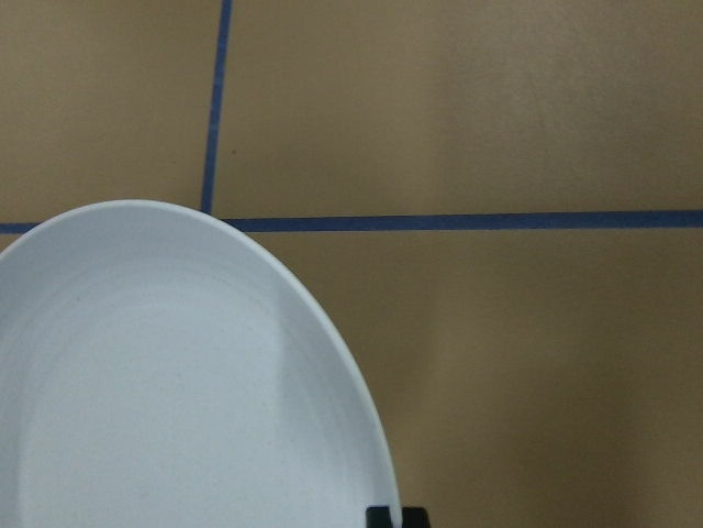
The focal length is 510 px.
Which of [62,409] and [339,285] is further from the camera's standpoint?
[339,285]

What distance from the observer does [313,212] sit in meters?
0.368

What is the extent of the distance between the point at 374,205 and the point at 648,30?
0.201m

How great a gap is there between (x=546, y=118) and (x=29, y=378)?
0.316m

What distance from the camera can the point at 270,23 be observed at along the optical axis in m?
0.399

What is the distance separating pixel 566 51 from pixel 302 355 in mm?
272

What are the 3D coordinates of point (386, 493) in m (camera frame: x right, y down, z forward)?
(0.010, 0.071, 0.156)

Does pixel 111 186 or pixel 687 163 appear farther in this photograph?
pixel 111 186

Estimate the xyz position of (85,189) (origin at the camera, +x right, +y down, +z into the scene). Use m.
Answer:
(-0.232, -0.063, 0.440)

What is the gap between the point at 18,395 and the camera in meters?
0.215

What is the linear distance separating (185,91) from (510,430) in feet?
1.159

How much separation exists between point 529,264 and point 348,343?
0.426 feet

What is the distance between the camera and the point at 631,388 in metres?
0.291

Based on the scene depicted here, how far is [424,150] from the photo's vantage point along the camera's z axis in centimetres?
34.8

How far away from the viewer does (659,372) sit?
0.287m

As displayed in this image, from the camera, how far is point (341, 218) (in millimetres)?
361

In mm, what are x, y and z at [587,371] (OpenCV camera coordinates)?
(138, 64, 299)

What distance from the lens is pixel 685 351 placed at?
284 mm

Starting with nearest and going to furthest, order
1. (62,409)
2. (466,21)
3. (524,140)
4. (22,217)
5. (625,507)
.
(62,409), (625,507), (524,140), (466,21), (22,217)

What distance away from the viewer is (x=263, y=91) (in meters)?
0.394

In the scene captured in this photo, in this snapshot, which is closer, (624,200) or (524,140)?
(624,200)

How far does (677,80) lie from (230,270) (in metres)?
0.289

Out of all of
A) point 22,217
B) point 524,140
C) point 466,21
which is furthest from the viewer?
point 22,217
